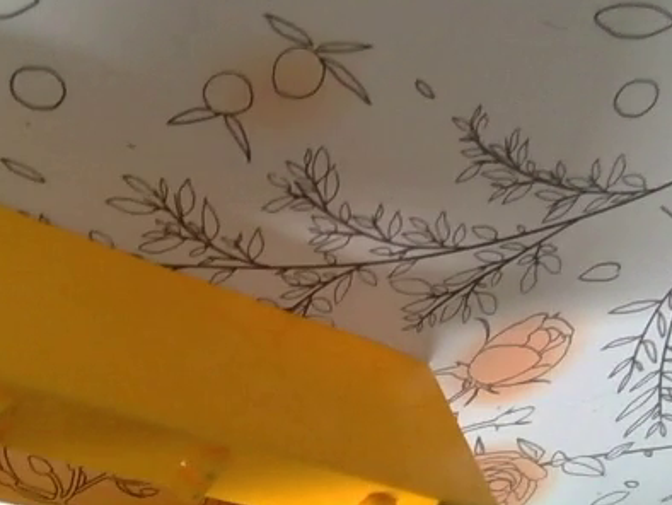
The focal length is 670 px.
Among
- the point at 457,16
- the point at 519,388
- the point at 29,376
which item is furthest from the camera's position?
the point at 519,388

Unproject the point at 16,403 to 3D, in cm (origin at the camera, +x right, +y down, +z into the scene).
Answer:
(-3.2, 1.5, 6.4)

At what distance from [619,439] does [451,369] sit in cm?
4.9

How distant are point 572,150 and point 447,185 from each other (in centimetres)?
1.8

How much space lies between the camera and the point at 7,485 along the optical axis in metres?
0.11

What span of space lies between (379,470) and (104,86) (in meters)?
0.06

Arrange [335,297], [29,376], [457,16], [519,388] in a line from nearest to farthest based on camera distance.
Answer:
[29,376] < [457,16] < [335,297] < [519,388]

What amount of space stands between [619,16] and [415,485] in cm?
6.6

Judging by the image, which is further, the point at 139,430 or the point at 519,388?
the point at 519,388

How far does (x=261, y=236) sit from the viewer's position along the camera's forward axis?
96 mm

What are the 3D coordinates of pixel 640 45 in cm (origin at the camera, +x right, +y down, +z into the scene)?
(4.0, -2.7, 9.3)

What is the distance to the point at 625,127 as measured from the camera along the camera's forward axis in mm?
100

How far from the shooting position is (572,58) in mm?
92

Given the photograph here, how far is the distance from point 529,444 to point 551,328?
3.2 centimetres

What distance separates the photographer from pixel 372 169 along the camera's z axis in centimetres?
9.4

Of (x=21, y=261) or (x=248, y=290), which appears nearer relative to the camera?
(x=21, y=261)

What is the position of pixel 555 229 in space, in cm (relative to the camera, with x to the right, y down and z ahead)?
(3.4, -0.3, 10.8)

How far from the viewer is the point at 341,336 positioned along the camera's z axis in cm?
10.9

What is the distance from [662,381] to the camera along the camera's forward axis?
0.14 m

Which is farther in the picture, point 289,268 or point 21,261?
point 289,268

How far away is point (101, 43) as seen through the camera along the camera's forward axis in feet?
0.25

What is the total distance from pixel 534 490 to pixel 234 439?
0.10 m

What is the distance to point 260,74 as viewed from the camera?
0.08 metres
